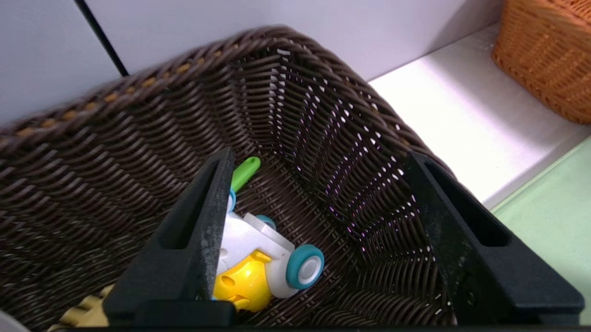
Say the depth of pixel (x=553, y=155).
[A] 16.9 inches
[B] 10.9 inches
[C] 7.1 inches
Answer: B
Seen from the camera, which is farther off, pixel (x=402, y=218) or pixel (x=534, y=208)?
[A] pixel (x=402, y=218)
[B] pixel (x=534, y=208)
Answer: B
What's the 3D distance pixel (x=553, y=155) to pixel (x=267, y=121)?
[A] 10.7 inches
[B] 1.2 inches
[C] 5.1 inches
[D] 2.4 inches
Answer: A
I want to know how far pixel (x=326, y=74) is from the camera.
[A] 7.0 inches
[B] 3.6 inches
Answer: A
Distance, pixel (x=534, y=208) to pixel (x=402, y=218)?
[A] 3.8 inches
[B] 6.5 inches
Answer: B
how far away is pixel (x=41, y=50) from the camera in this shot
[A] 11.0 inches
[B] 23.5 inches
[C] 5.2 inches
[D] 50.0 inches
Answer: C
